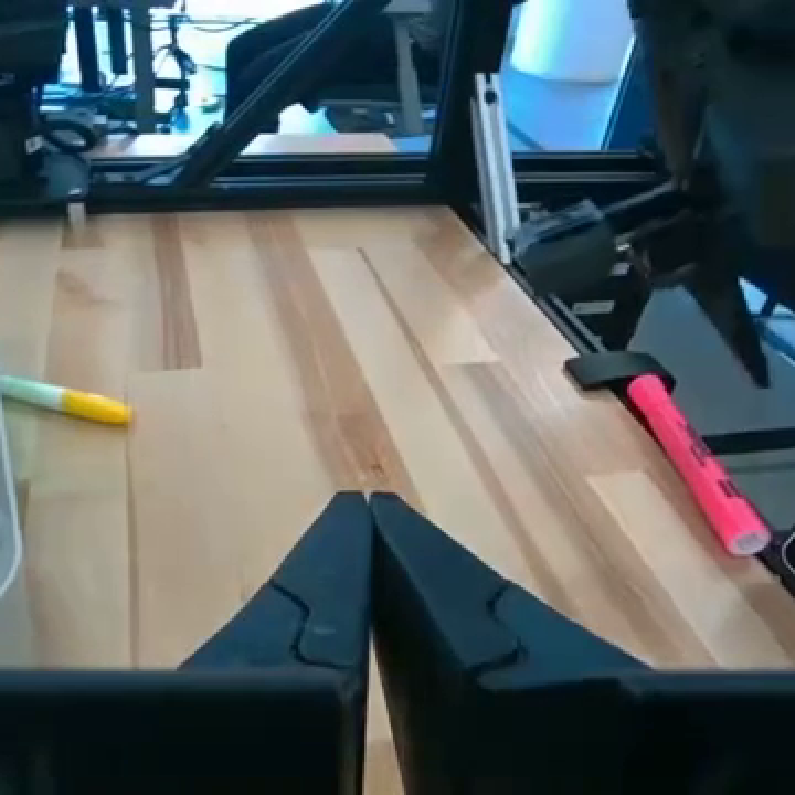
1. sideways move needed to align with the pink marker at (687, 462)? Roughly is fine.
right 0.18 m
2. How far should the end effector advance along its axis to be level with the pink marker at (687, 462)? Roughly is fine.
0.23 m
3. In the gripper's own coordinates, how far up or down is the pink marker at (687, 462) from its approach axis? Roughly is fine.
down 0.10 m
